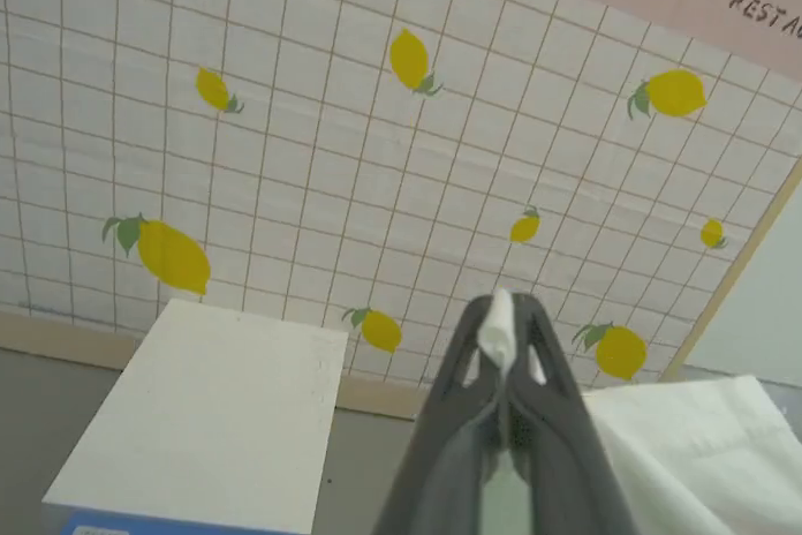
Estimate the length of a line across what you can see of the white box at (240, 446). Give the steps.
Actual size ≈ 22.7 cm
Endpoints: (93, 417), (324, 463)
Size in the image = √((324 - 93)² + (463 - 417)²) = 236 px
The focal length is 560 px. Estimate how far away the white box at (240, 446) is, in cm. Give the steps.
Depth = focal length · actual size / size in the image = 560 · 22.7 / 236 = 53.9 cm
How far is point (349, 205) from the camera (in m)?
0.65
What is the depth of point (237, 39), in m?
0.54
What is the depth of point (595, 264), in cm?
72.5
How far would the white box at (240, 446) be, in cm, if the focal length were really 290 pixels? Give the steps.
Depth = focal length · actual size / size in the image = 290 · 22.7 / 236 = 27.9 cm
